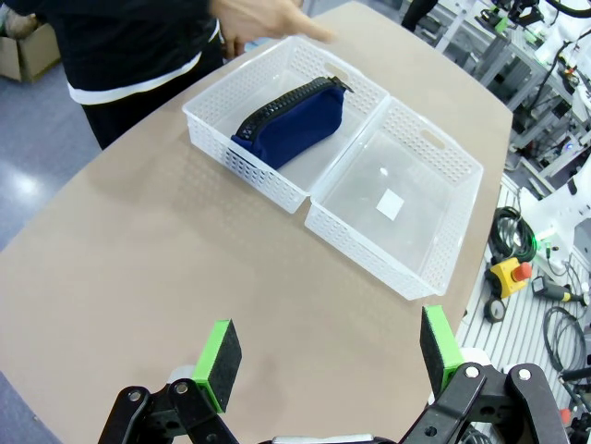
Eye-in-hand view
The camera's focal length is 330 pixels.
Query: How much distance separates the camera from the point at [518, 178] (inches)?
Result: That's 83.8 in.
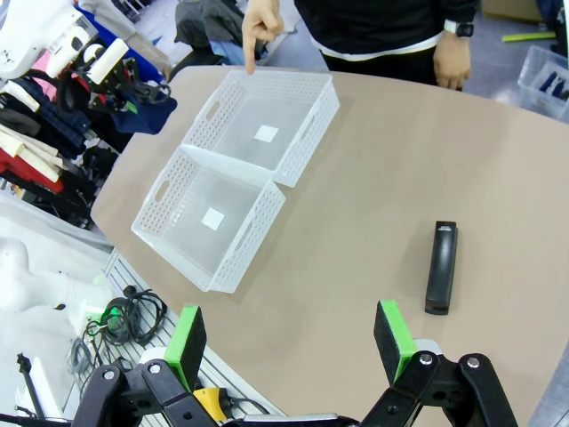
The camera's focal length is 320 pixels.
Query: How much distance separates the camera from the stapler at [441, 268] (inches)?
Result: That's 14.3 in.
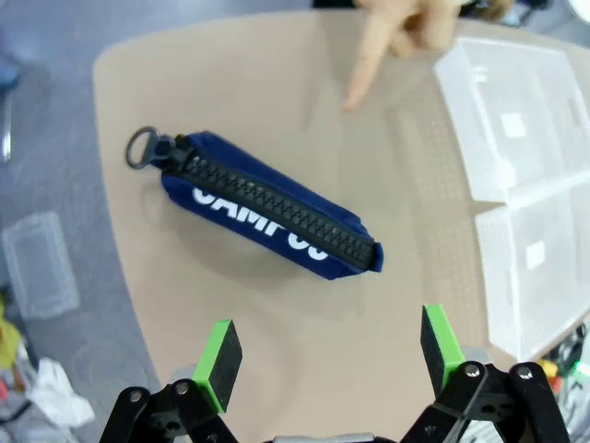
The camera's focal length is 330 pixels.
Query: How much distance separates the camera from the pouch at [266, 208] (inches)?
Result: That's 10.2 in.
